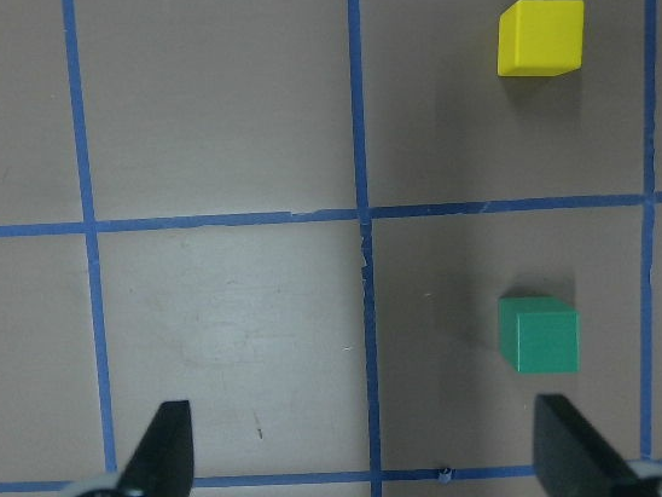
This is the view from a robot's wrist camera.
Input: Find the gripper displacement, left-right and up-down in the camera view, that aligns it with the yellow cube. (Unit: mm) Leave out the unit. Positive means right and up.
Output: 155, 160
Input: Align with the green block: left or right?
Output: right
